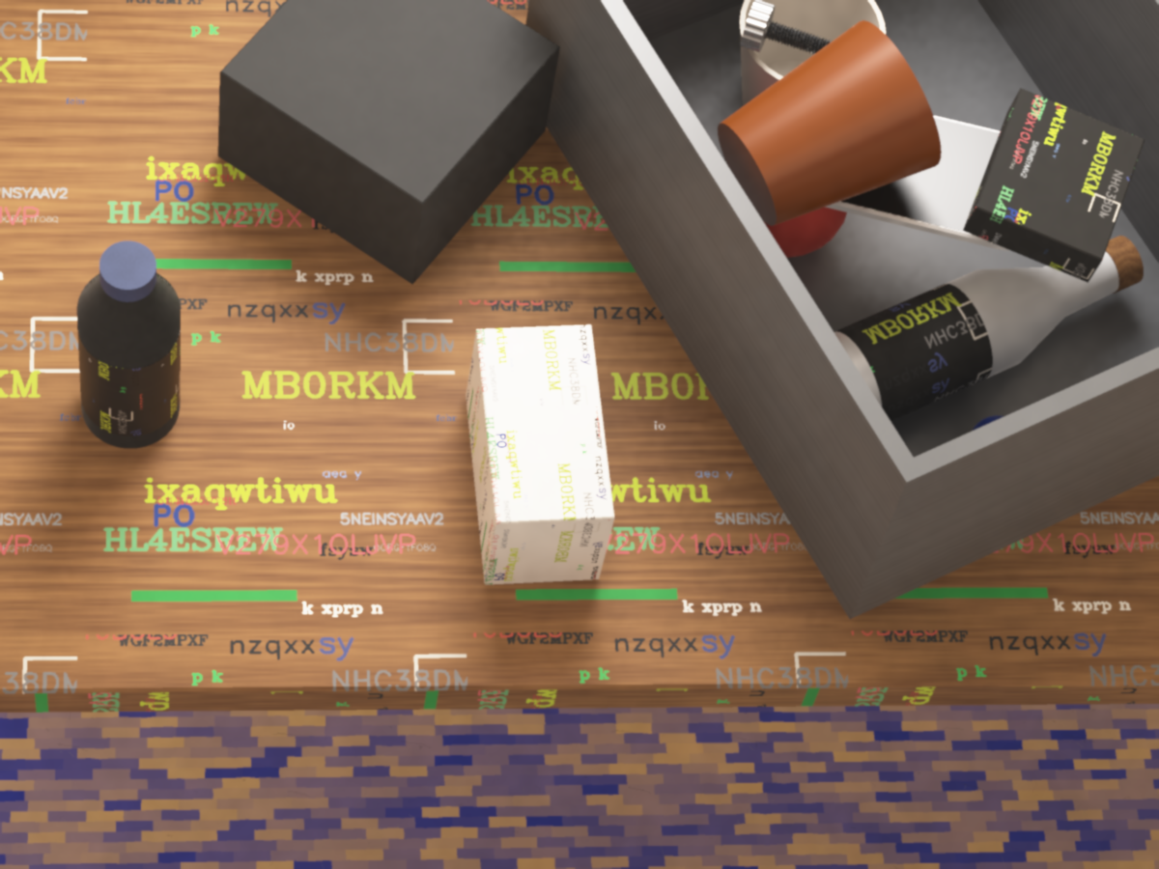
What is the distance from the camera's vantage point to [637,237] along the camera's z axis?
78.92 inches

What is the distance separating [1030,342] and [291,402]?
426 millimetres

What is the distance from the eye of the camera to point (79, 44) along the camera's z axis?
2.064 metres

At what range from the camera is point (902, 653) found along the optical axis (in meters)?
1.932

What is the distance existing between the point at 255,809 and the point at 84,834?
5.37 inches

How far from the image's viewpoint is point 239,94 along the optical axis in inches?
77.32

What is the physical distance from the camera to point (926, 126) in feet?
6.150

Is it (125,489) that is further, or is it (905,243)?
(905,243)

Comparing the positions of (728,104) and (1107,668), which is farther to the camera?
(728,104)

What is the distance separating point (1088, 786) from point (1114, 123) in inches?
36.37

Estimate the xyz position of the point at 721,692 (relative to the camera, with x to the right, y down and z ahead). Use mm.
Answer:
(79, 144, 1917)

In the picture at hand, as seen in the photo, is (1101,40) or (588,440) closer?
(588,440)

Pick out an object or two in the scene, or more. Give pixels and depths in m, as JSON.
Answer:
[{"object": "bolt", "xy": [777, 32], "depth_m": 2.000}]

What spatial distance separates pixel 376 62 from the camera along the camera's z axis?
6.469 ft

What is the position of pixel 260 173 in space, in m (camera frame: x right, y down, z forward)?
(-0.187, -0.153, 2.020)

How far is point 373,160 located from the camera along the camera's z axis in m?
1.940

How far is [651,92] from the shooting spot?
189.7cm

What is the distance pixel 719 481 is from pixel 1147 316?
0.943 feet
